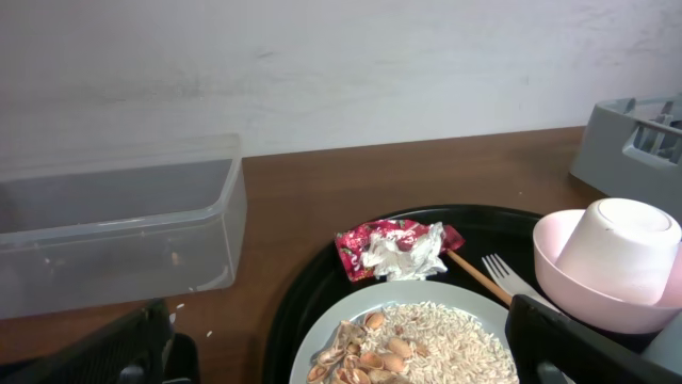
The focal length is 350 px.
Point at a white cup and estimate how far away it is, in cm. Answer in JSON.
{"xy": [619, 252], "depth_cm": 25.8}
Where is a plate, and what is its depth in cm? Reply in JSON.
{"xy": [396, 292], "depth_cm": 30.5}
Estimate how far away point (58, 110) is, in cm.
55.3
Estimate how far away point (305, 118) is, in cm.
60.8
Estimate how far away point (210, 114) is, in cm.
58.5
